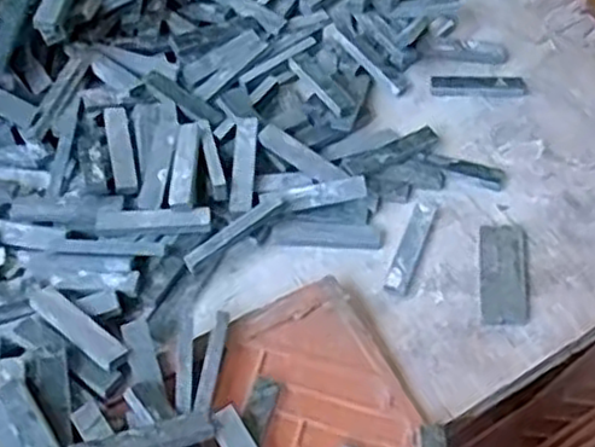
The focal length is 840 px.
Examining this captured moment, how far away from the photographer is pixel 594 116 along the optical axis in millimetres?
534

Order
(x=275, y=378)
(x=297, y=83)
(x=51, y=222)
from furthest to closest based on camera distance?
(x=297, y=83) → (x=51, y=222) → (x=275, y=378)

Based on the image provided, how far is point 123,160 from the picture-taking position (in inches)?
19.60

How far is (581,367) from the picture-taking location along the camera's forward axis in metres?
0.659

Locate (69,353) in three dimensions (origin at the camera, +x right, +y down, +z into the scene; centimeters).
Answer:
(-11.2, 6.4, 42.1)

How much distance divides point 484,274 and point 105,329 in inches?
8.10

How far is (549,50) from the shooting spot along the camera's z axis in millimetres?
573

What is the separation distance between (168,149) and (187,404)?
161 millimetres

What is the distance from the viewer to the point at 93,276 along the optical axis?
0.458m

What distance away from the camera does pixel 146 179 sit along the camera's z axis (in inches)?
19.37

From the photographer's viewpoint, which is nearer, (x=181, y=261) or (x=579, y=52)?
(x=181, y=261)

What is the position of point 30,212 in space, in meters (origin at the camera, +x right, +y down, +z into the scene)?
(-0.152, -0.007, 0.484)

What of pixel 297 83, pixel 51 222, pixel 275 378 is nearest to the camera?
pixel 275 378

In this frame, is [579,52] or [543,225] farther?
[579,52]

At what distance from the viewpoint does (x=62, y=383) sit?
1.333 feet

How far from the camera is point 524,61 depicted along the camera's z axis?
568 millimetres

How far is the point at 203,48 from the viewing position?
553 mm

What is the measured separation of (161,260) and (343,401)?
0.128 metres

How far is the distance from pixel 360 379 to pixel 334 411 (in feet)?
0.068

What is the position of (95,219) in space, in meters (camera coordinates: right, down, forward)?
(-0.114, -0.003, 0.481)

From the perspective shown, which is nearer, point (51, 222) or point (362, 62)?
point (51, 222)

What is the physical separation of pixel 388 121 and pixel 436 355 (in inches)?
6.68

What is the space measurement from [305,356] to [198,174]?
5.07 inches
